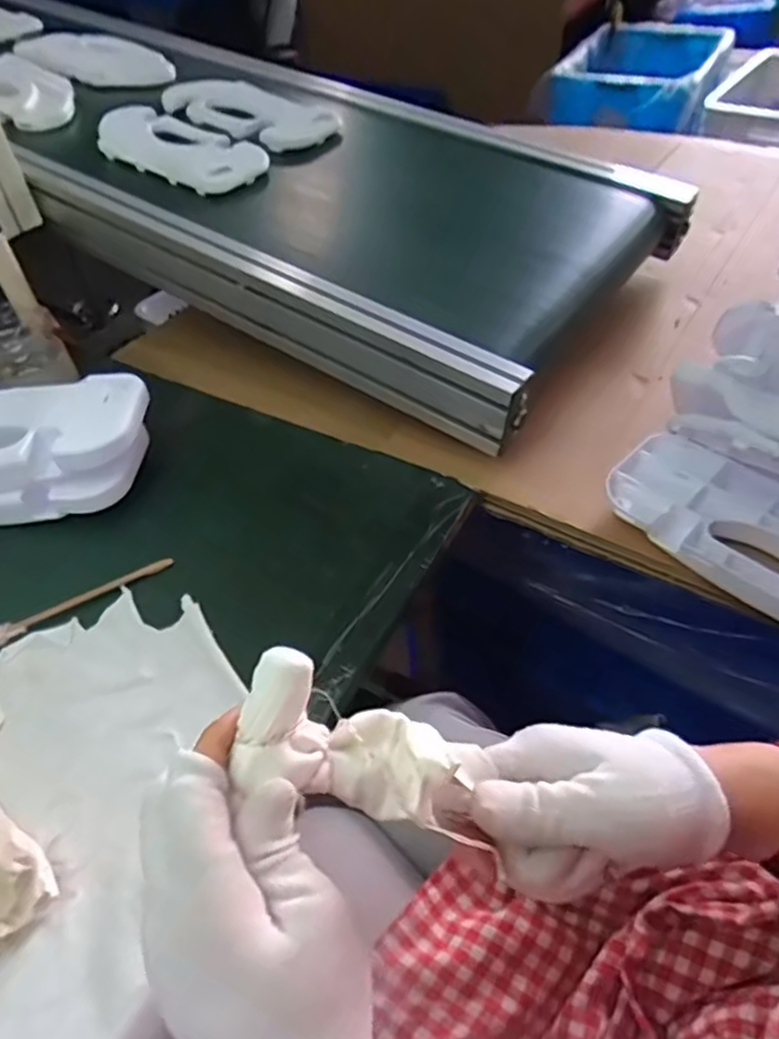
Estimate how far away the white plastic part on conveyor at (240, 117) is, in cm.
95.5
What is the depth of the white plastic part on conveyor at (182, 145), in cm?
86.4
